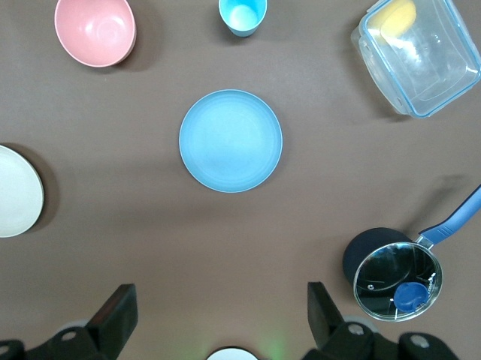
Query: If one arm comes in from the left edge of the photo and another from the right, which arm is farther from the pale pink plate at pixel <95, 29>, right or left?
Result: right
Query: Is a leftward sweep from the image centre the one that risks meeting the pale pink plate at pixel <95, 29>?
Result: yes
